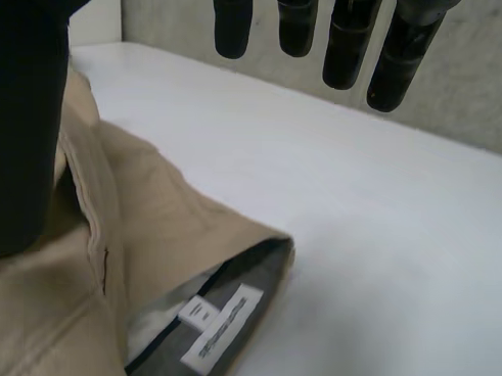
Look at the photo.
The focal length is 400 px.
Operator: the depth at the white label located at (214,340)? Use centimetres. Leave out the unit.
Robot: 23.0
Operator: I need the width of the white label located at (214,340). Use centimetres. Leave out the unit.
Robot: 1.6
